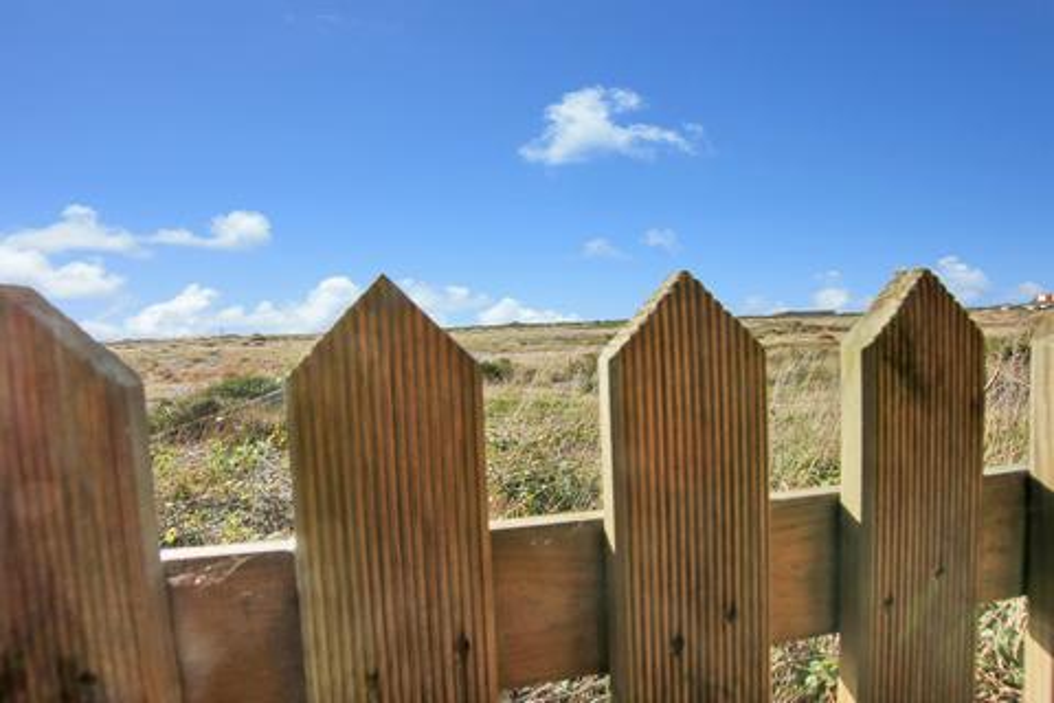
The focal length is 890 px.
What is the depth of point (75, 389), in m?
0.400
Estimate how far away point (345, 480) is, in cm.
43.3
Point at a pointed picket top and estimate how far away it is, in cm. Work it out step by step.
Location: (376, 304)
Endpoints: (293, 370), (427, 313)
Apparent size = sqrt((427 - 293)^2 + (370 - 313)^2) = 146 px
Actual size: about 7.1 cm
Distance from the camera = focal length * actual size / apparent size = 890 * 7.1 / 146 = 43.3 cm
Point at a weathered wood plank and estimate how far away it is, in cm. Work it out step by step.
Location: (550, 598)
Endpoints: (547, 679), (552, 517)
Apparent size = sqrt((552 - 547)^2 + (679 - 517)^2) = 162 px
Actual size: about 8.9 cm
Distance from the camera = focal length * actual size / apparent size = 890 * 8.9 / 162 = 48.9 cm
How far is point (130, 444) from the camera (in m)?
0.410
